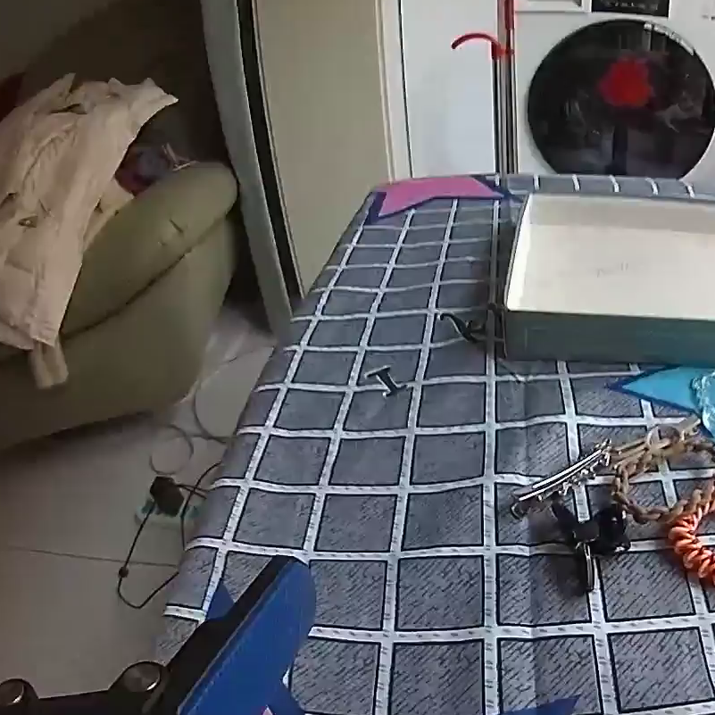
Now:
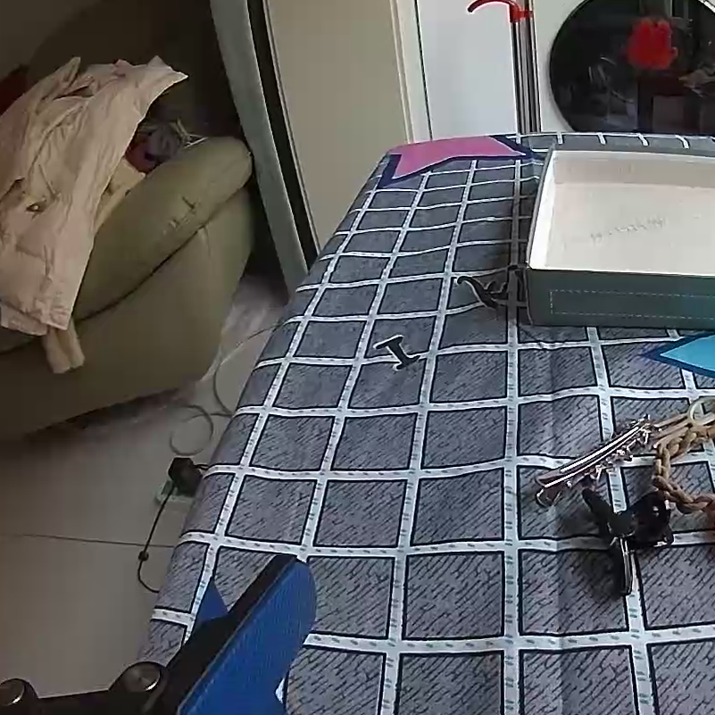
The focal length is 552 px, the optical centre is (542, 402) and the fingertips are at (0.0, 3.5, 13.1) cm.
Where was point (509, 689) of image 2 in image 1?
[489, 671]
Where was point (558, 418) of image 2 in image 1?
[530, 441]
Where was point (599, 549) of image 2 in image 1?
[566, 554]
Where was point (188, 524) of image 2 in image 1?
[196, 532]
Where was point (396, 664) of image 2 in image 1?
[390, 652]
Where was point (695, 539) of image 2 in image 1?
[650, 546]
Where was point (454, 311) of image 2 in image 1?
[438, 345]
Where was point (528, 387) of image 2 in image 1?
[505, 415]
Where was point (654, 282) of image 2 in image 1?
[620, 322]
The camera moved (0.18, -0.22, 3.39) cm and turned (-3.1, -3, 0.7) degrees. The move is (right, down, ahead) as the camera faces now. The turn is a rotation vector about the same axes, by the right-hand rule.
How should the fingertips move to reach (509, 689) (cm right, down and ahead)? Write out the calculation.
Match in image 1: (489, 671)
Lens distortion: large, but it mostly cancels out here
With the camera's turn undone = (489, 671) rotated by (3.1, 3, -0.7) degrees = (522, 635)
Parallax in y = 635 - 689 = -54 px
Pixels from centre = 635 - 402 = 233 px
Depth = (focal length * move down - pixels from centre * move ahead) / parallax = (552 * (-0.22) - 233 * 3.39) / (-54) = (-121.44 - 789.87) / (-54) = -911.31 / (-54) = 16.9 cm
Right of the camera ~ -1.1 cm
Down from the camera ~ 9.7 cm
Offset = (right, down, depth) - fingertips = (-1.1, 9.7, 16.9) - (0.0, 3.5, 13.1) = (-1.1, 6.2, 3.8) cm
Between the fingers? no
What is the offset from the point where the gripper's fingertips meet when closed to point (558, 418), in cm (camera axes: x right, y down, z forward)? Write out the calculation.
Match in image 1: (530, 441)
Lens distortion: small
With the camera's turn undone = (530, 441) rotated by (3.1, 3, -0.7) degrees = (559, 411)
Parallax in y = 411 - 418 = -7 px, too small to triangulate
Estimated depth ~ 24.6 cm
Right of the camera = (x - centre x) * depth / focal length = (558 - 542) * 24.6 / 552 = 0.7 cm
Down from the camera = (y - centre y) * depth / focal length = (418 - 402) * 24.6 / 552 = 0.7 cm
Offset = (right, down, depth) - fingertips = (0.7, 0.7, 24.6) - (0.0, 3.5, 13.1) = (0.7, -2.8, 11.5) cm
Between the fingers? no
